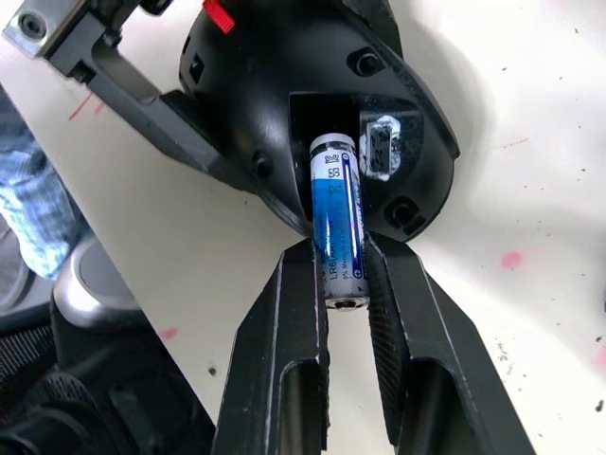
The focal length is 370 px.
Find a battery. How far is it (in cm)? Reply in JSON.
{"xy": [338, 228], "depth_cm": 9.3}
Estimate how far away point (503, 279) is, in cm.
11.4
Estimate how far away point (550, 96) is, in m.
0.11
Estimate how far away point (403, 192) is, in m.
0.11
